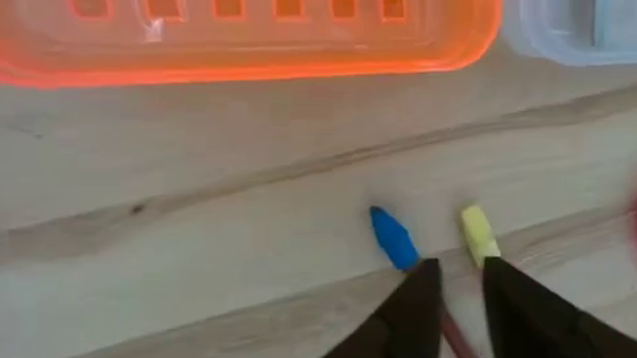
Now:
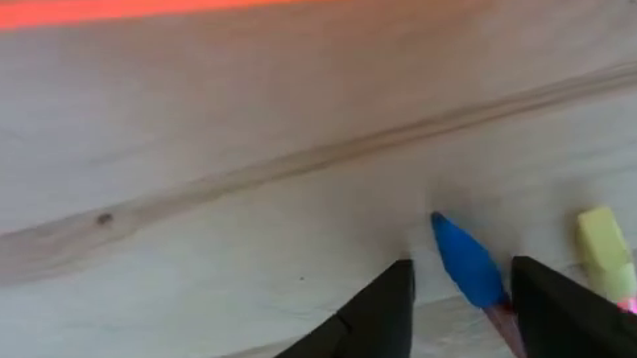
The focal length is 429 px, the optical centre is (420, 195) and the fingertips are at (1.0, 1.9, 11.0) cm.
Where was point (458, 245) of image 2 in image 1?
[390, 229]
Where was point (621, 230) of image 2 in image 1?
[487, 220]
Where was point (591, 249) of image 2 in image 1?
[470, 231]
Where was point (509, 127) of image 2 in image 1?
[416, 154]
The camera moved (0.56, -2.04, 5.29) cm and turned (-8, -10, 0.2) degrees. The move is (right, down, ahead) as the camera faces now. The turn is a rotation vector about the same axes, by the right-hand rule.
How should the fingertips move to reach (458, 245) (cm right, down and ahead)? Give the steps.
Same point in image 1: (390, 229)
Lens distortion: small
Corrected for the turn = (390, 229) rotated by (8, 10, -0.2) degrees = (465, 169)
Shift in y = 169 - 245 = -76 px
Pixels from centre = 169 - 195 = -26 px
Depth = (focal length × move down - pixels from centre × move ahead) / shift = (429 × (-2.04) - (-26) × 5.29) / (-76) = (-875.16 - (-137.54)) / (-76) = -737.62 / (-76) = 9.7 cm
Right of the camera = (x - centre x) × depth / focal length = (458 - 420) × 9.7 / 429 = 0.9 cm
Down from the camera = (y - centre y) × depth / focal length = (245 - 195) × 9.7 / 429 = 1.1 cm
From the fingertips = (right, down, depth) - fingertips = (0.9, 1.1, 9.7) - (1.0, 1.9, 11.0) = (-0.1, -0.8, -1.3) cm
Between the fingers? maybe
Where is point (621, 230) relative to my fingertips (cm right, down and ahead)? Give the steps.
Same point in image 1: (487, 220)
Lens distortion: small
Corrected for the turn = (487, 220) rotated by (8, 10, -0.2) degrees = (567, 159)
Shift in y = 159 - 230 = -71 px
Pixels from centre = 159 - 195 = -36 px
Depth = (focal length × move down - pixels from centre × move ahead) / shift = (429 × (-2.04) - (-36) × 5.29) / (-71) = (-875.16 - (-190.44)) / (-71) = -684.72 / (-71) = 9.6 cm
Right of the camera = (x - centre x) × depth / focal length = (621 - 420) × 9.6 / 429 = 4.5 cm
Down from the camera = (y - centre y) × depth / focal length = (230 - 195) × 9.6 / 429 = 0.8 cm
From the fingertips = (right, down, depth) - fingertips = (4.5, 0.8, 9.6) - (1.0, 1.9, 11.0) = (3.5, -1.1, -1.4) cm
Between the fingers? maybe
